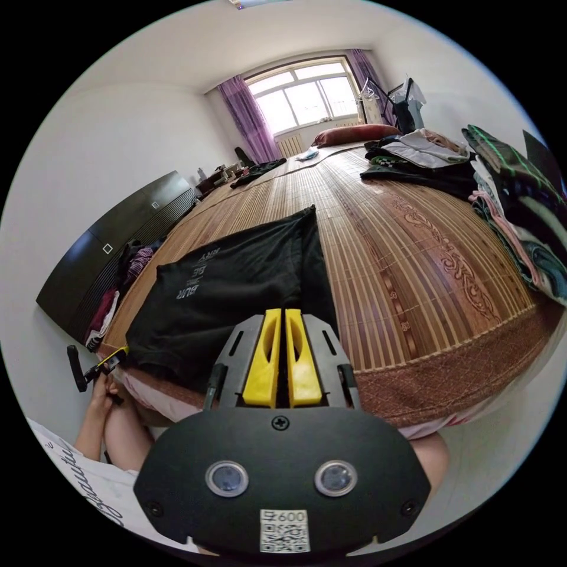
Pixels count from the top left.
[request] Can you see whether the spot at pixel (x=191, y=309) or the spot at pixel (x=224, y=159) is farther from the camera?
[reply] The spot at pixel (x=224, y=159).
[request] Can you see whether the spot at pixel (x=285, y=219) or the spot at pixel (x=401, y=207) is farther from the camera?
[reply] The spot at pixel (x=285, y=219).
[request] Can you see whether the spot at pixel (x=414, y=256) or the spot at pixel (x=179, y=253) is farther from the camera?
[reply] The spot at pixel (x=179, y=253).
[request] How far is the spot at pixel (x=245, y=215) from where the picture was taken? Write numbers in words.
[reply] Twenty-seven inches.
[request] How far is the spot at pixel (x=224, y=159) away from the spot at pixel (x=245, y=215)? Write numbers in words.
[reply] One hundred fifty-three inches.
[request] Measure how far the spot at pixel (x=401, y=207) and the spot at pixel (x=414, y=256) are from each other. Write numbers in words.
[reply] Six inches.
